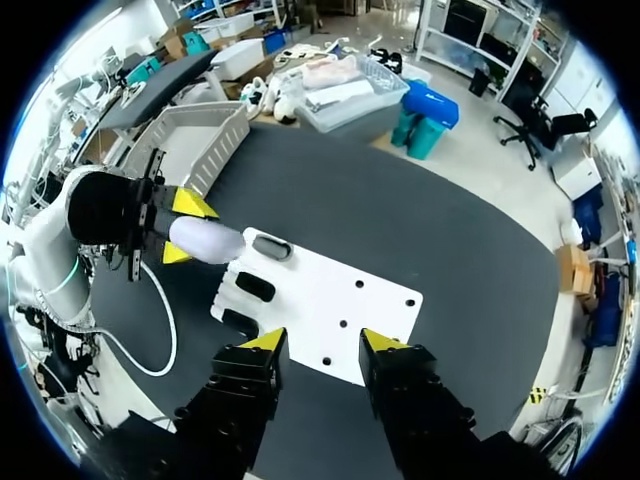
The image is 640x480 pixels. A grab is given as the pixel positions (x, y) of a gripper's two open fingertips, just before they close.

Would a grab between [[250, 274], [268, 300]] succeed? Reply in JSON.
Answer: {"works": false, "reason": "too_narrow"}

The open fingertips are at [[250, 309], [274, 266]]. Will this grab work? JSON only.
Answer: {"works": true}

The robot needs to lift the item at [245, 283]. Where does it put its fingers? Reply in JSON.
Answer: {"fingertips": [[253, 301], [266, 272]]}

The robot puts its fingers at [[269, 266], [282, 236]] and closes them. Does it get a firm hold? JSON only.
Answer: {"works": true}

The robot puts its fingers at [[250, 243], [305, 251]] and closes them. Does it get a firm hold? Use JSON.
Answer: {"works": true}

